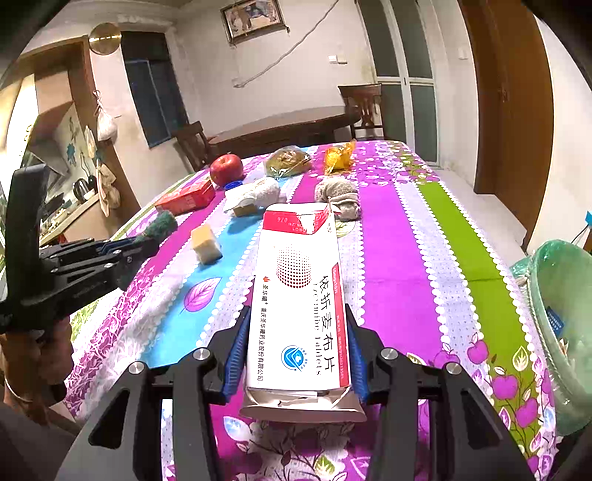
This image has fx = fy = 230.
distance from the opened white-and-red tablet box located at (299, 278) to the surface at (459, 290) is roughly fourteen centimetres
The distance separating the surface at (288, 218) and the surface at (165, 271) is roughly twenty-one centimetres.
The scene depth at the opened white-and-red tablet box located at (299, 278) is twelve centimetres.
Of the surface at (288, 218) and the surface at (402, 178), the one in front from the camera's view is the surface at (288, 218).
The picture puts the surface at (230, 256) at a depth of twenty-six centimetres.
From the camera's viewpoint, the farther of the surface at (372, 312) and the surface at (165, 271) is the surface at (165, 271).
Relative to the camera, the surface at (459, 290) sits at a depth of fifteen centimetres.
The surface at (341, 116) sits one hundred fourteen centimetres from the camera.
